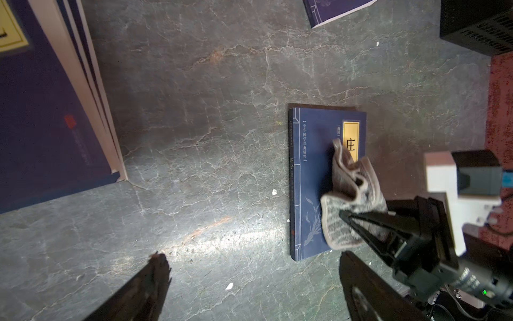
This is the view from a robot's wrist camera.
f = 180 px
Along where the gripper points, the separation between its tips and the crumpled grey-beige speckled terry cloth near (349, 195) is 11.6 cm.
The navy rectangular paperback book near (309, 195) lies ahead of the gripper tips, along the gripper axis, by 13.2 cm.
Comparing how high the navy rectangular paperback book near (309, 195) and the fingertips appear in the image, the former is higher.
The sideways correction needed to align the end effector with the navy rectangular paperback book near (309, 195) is 7.4 cm to the right.
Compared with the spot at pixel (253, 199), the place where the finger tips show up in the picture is lower.
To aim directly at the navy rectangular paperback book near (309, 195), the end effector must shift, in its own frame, down.
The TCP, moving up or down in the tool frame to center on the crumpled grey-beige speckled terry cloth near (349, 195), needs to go 4.8 cm down.
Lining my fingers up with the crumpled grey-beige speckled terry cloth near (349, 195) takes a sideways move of 11.7 cm to the right.
